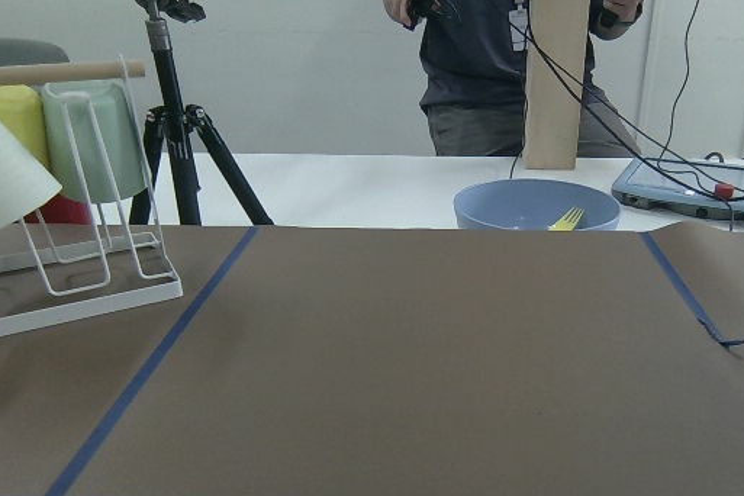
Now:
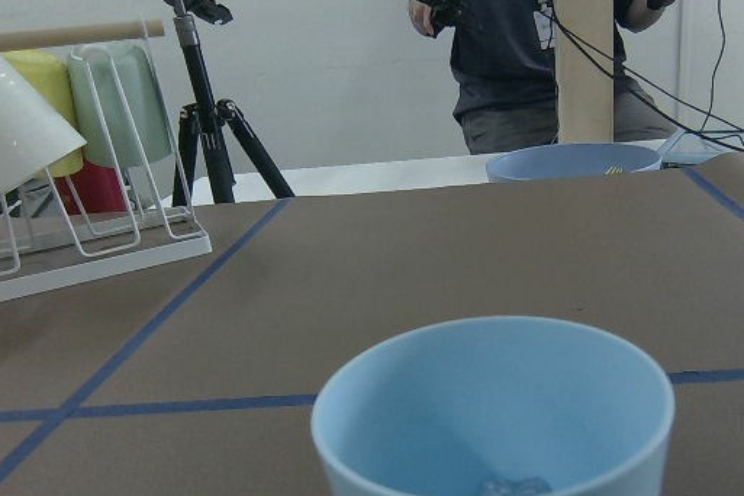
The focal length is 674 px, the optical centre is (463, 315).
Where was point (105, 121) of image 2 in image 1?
[80, 161]
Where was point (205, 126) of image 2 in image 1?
[173, 135]
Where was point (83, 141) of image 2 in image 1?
[59, 186]
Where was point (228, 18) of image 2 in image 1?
[200, 16]
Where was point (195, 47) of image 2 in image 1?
[166, 52]
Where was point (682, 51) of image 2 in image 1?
[649, 53]
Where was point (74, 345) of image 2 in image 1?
[50, 413]
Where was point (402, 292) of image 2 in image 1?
[373, 372]
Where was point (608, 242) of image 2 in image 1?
[568, 327]
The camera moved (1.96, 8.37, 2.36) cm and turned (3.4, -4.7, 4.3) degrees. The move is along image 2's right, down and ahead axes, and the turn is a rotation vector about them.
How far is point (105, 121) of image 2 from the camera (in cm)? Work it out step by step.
In image 1: (80, 161)
Lens distortion: small
Without the rotation = (80, 161) rotated by (-3.4, 4.7, -4.3) degrees = (145, 234)
Parallax in y = 234 - 121 = 113 px
Pixels from centre = 234 - 315 = -81 px
Depth = (focal length · move down - pixels from centre · move ahead) / parallax = (674 · 8.37 - (-81) · 2.36) / 113 = (5641.38 - (-191.16)) / 113 = 5832.54 / 113 = 51.6 cm
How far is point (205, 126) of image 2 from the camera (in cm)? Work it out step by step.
In image 1: (173, 135)
Lens distortion: small
Without the rotation = (173, 135) rotated by (-3.4, 4.7, -4.3) degrees = (229, 201)
Parallax in y = 201 - 126 = 75 px
Pixels from centre = 201 - 315 = -114 px
Depth = (focal length · move down - pixels from centre · move ahead) / parallax = (674 · 8.37 - (-114) · 2.36) / 75 = (5641.38 - (-269.04)) / 75 = 5910.42 / 75 = 78.8 cm
